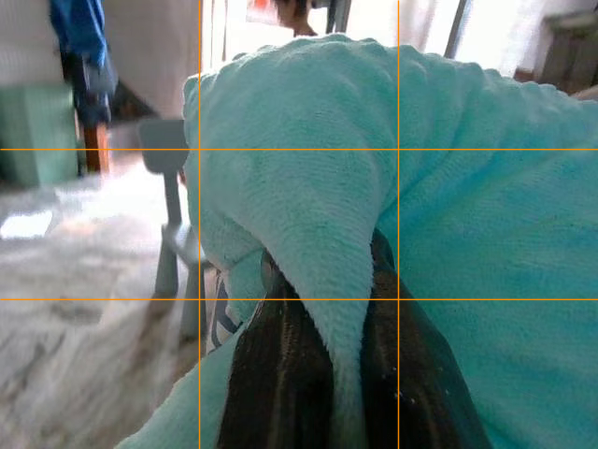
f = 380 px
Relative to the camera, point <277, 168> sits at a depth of 8 centimeters.
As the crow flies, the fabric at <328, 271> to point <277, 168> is 3 centimeters.
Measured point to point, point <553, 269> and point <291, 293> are 8 centimeters apart.
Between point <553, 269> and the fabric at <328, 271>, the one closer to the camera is the fabric at <328, 271>.
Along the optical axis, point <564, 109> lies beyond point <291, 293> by 7 centimeters.
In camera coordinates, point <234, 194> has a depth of 9 centimeters.
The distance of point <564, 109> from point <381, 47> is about 7 centimeters.
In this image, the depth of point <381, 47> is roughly 13 centimeters.
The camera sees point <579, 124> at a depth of 14 centimeters.
